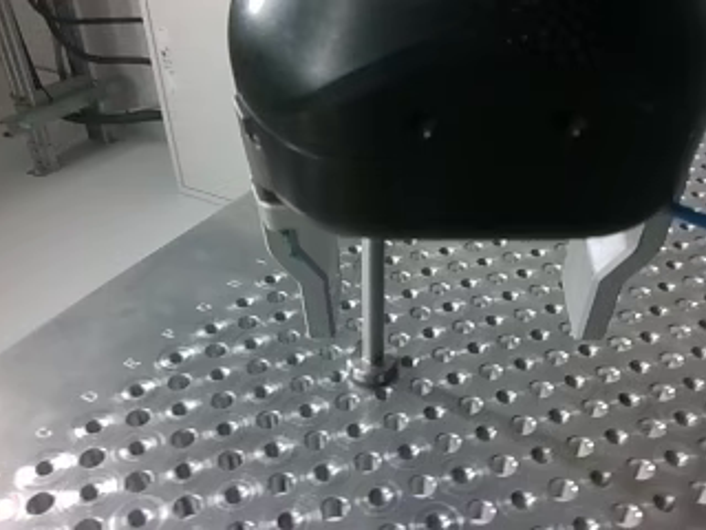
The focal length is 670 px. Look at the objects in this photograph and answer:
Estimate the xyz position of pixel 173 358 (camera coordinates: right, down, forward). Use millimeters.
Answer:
(-69, 36, 266)

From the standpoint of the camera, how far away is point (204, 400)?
0.809 ft

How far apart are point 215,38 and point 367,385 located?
4.541 ft

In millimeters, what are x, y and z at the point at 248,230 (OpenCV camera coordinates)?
(-53, -17, 344)

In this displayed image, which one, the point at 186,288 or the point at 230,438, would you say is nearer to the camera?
the point at 230,438

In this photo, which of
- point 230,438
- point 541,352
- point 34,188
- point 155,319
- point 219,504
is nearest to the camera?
point 219,504

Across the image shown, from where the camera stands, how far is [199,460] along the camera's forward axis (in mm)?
225

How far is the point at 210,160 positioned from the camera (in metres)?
1.71

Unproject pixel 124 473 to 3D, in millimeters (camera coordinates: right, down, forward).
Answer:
(-73, 67, 221)

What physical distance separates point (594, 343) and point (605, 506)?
7.8 cm

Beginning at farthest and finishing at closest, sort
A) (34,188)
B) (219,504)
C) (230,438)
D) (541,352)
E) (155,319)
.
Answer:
(34,188) > (155,319) > (541,352) > (230,438) > (219,504)

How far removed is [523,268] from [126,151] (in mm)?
1935

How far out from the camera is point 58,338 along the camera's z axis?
0.909ft

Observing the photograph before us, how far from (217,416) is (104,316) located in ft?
0.26

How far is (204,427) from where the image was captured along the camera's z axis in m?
0.24

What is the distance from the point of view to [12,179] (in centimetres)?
193.5

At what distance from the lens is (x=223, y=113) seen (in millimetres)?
1598

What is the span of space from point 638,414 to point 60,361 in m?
0.22

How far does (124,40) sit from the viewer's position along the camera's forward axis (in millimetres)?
1937

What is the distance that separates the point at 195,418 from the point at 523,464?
0.12 metres

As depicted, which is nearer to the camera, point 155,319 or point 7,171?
point 155,319

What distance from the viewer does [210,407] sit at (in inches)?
9.60
